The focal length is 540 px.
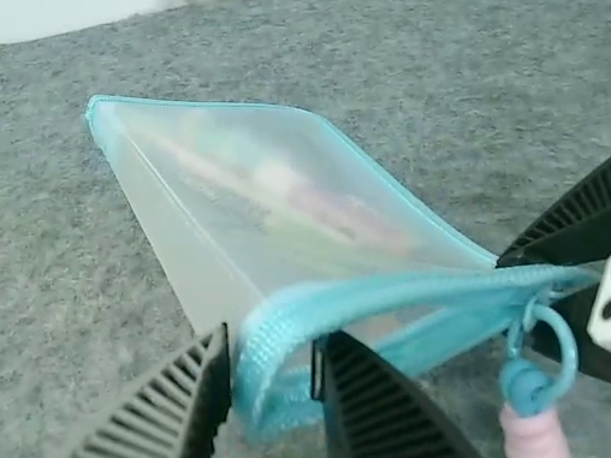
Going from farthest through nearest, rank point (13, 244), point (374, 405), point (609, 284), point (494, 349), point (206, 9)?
point (206, 9) → point (13, 244) → point (494, 349) → point (609, 284) → point (374, 405)

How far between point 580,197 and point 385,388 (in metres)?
0.116

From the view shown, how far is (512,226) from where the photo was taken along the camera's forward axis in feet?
0.890

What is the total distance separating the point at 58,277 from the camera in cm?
28.1

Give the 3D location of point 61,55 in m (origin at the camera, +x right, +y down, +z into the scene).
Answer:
(-0.185, -0.131, 0.415)

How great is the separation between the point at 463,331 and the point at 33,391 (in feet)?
0.623

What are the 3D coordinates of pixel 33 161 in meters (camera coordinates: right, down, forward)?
(-0.172, -0.042, 0.342)

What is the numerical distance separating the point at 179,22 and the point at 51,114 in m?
0.131

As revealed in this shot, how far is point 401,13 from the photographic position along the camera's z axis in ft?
1.361

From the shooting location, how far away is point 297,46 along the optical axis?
407mm

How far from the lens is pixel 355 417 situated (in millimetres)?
93

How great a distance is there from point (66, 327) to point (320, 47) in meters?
0.263

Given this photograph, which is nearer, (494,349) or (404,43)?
(494,349)

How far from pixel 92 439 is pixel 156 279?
193 mm

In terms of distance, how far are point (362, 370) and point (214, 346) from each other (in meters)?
0.032

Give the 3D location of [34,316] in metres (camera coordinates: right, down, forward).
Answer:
(-0.134, 0.043, 0.264)

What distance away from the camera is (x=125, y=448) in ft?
0.276

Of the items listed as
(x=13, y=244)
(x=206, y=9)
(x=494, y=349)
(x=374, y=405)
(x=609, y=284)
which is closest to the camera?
(x=374, y=405)

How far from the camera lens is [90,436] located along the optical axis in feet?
0.284

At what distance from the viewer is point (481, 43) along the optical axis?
0.376 metres

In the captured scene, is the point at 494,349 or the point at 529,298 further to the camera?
the point at 494,349

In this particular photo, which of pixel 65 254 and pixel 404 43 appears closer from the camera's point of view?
pixel 65 254

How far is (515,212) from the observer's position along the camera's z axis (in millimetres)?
278
